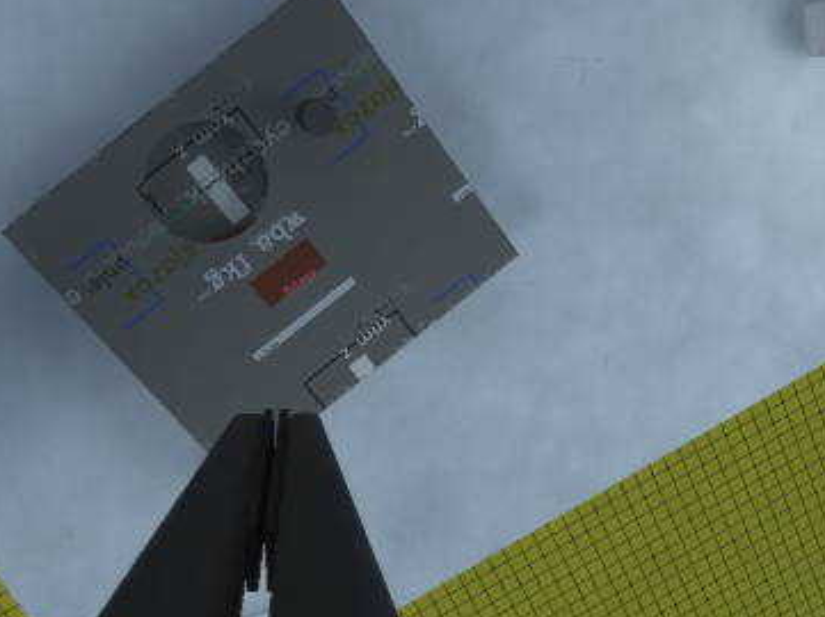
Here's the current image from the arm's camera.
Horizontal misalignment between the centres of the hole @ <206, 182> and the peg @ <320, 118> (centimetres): 5.3 cm
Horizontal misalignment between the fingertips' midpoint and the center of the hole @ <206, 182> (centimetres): 0.7 cm
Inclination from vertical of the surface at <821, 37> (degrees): 0°
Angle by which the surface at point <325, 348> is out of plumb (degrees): 90°
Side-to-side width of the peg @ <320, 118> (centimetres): 1.4 cm
